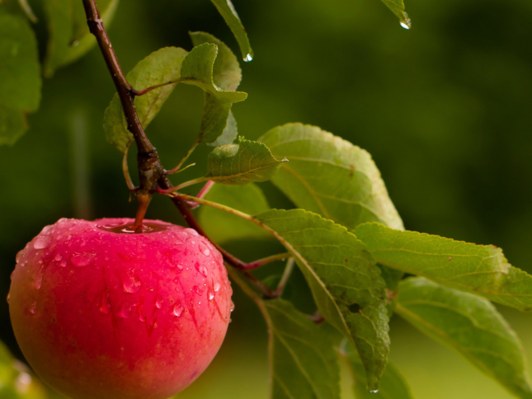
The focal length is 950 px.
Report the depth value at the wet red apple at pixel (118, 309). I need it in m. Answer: 0.280
